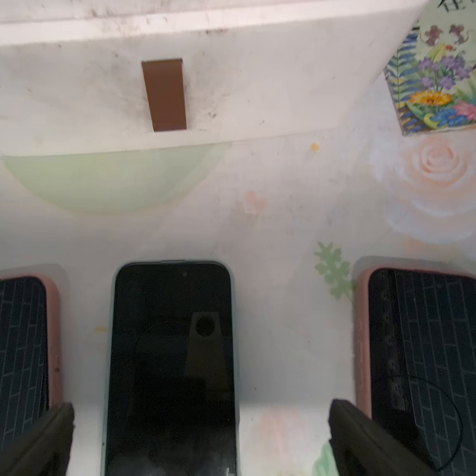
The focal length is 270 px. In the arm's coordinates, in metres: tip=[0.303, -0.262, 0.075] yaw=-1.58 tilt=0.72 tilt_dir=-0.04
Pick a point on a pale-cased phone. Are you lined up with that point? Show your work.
Pale-cased phone: pixel (171, 362)
Spot straight below the gripper: (198, 378)
Offset right in the picture ≈ -0.015 m
Offset up in the picture ≈ 0.008 m
Picture right, in the arm's axes = (cos(yaw), sin(yaw)) = (cos(-1.58), sin(-1.58)) = (-0.009, -1.000)
Picture up, in the arm's axes = (-sin(yaw), cos(yaw)) = (1.000, -0.009)
Move = offset right · picture right + offset up · picture up = -0.015 · (-0.009, -1.000) + 0.008 · (1.000, -0.009) = (0.008, 0.015) m
Target = tip + move = (0.303, -0.262) + (0.008, 0.015) = (0.311, -0.247) m
Distance to move = √(0.008² + 0.015²) = 0.017 m
Lined up (within 0.02 m)? 0.017 < 0.02, so yes
